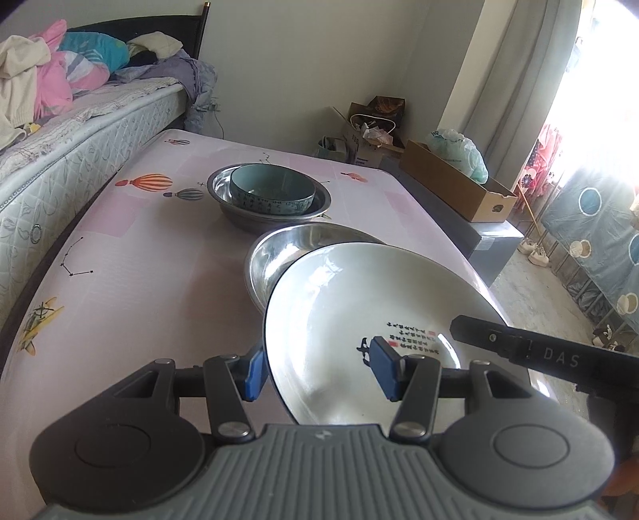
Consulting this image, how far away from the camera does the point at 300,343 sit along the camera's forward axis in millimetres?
162

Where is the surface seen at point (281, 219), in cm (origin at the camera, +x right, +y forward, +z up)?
(-4.7, 33.7, 6.1)

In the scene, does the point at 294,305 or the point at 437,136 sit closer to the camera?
the point at 294,305

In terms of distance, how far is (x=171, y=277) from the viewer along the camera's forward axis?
0.937 feet

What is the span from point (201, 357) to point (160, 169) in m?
0.383

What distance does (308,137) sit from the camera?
1876 mm

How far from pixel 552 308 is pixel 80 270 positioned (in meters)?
2.138

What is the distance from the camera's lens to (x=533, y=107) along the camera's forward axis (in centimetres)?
98.8

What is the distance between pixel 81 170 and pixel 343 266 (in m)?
0.814

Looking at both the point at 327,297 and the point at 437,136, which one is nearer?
the point at 327,297

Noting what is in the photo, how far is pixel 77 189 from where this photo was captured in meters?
0.580

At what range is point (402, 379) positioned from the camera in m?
0.098

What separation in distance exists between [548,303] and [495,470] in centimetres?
203.3

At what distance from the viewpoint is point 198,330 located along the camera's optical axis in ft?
0.818

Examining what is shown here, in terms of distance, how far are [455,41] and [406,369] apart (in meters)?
1.768

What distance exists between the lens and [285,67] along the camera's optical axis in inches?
60.53

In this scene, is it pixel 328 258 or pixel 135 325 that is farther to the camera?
pixel 135 325

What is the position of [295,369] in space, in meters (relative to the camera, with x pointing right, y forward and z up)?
(-0.014, 0.151, -0.050)

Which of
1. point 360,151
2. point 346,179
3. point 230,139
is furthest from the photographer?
point 230,139

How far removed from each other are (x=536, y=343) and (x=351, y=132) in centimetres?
181.2

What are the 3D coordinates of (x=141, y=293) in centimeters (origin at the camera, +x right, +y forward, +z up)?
(-18.0, 25.7, -2.1)

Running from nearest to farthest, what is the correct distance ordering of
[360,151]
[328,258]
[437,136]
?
[328,258] < [437,136] < [360,151]

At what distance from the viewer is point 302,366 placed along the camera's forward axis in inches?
6.06
